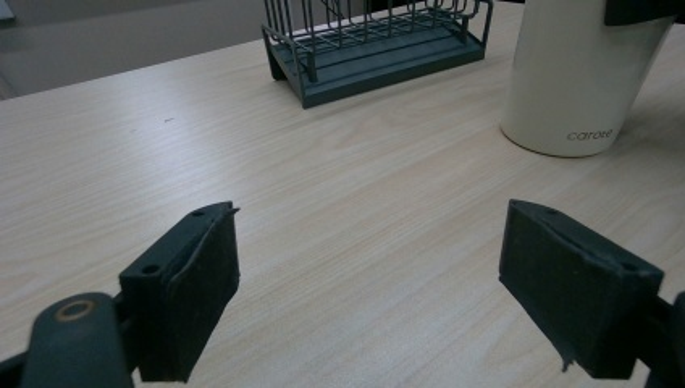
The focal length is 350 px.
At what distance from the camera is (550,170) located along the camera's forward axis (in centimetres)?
25.0

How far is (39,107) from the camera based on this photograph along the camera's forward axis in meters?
0.390

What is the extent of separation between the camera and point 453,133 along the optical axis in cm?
29.9

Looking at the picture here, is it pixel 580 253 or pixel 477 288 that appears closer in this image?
pixel 580 253

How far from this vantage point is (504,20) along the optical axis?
57.9 cm

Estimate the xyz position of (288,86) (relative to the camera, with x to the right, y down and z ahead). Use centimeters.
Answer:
(-6.2, -12.3, 40.1)

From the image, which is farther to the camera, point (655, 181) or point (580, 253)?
point (655, 181)

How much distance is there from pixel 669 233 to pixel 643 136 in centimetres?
12.0

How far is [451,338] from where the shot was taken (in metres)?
0.157

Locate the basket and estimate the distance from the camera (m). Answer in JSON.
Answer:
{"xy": [375, 44], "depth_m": 0.409}

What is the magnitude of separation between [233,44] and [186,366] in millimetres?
1802

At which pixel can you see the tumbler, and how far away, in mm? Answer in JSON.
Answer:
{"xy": [579, 80], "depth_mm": 230}

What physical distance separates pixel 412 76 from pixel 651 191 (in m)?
0.244

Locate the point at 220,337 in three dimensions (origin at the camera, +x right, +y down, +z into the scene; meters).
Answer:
(-0.057, 0.067, 0.163)

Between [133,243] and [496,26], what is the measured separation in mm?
582

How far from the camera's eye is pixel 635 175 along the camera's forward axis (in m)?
0.240

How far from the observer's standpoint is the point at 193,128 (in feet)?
1.084

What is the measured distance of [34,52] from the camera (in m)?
1.237

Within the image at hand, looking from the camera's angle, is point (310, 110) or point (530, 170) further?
point (310, 110)
